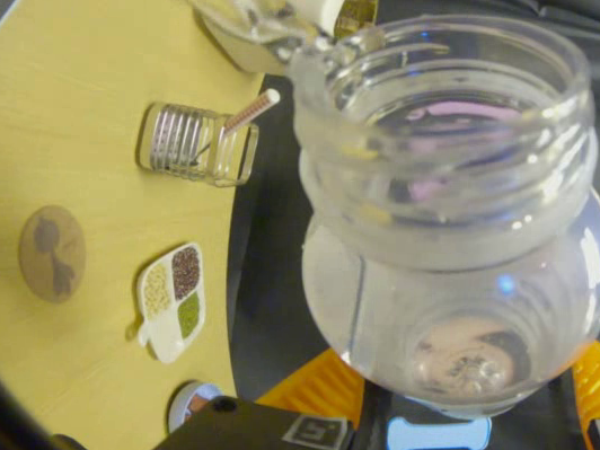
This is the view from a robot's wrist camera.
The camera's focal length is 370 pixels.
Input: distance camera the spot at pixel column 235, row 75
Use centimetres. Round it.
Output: 52
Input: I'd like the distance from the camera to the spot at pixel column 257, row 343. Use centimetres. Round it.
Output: 78
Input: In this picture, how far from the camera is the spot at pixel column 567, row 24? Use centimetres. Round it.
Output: 66
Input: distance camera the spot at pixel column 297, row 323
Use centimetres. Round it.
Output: 77
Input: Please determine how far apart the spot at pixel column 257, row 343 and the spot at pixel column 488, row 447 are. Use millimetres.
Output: 656
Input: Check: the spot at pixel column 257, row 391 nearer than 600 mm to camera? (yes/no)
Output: No
